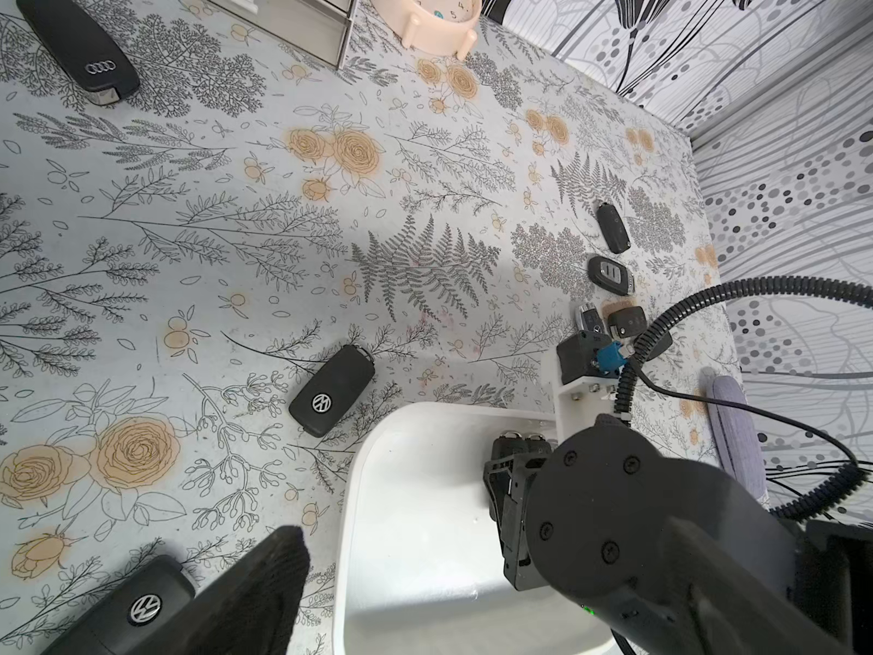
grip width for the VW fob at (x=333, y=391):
3.4cm.
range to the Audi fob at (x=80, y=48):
23.1cm.
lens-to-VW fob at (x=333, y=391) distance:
26.6cm.
